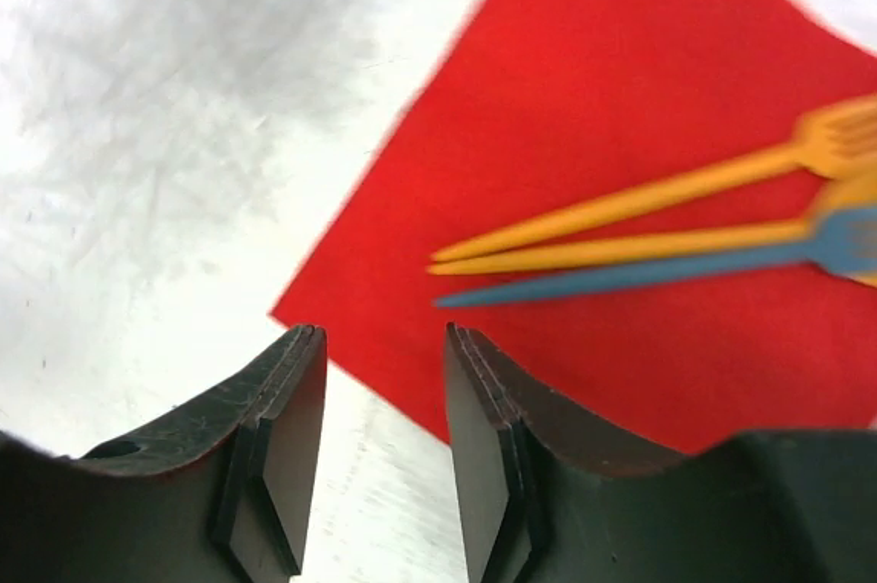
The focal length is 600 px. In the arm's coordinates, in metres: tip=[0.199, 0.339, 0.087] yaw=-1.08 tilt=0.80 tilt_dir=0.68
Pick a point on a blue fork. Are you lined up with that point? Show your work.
Blue fork: at (841, 246)
Going straight down, the gripper lands at: (419, 284)
Gap right in the picture ~ 0.144 m
Gap up in the picture ~ 0.018 m
Picture right, in the arm's axes = (cos(yaw), sin(yaw)) = (cos(-1.08), sin(-1.08)) = (0.471, -0.882)
Picture up, in the arm's axes = (-sin(yaw), cos(yaw)) = (0.882, 0.471)
Move = gap right * picture right + gap up * picture up = 0.144 * (0.471, -0.882) + 0.018 * (0.882, 0.471) = (0.084, -0.119) m
Goal = tip + move = (0.199, 0.339) + (0.084, -0.119) = (0.283, 0.220) m
Distance to move = sqrt(0.084**2 + (-0.119)**2) = 0.146 m
Lined up (within 0.02 m)? 0.146 >= 0.02, so no
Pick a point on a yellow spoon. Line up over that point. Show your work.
Yellow spoon: at (834, 139)
Going straight down, the gripper lands at: (419, 284)
Gap right in the picture ~ 0.142 m
Gap up in the picture ~ 0.055 m
Picture right, in the arm's axes = (cos(yaw), sin(yaw)) = (cos(-1.08), sin(-1.08)) = (0.471, -0.882)
Picture up, in the arm's axes = (-sin(yaw), cos(yaw)) = (0.882, 0.471)
Move = gap right * picture right + gap up * picture up = 0.142 * (0.471, -0.882) + 0.055 * (0.882, 0.471) = (0.115, -0.099) m
Goal = tip + move = (0.199, 0.339) + (0.115, -0.099) = (0.314, 0.240) m
Distance to move = sqrt(0.115**2 + (-0.099)**2) = 0.152 m
Lined up before the move (within 0.02 m)? 0.152 >= 0.02, so no
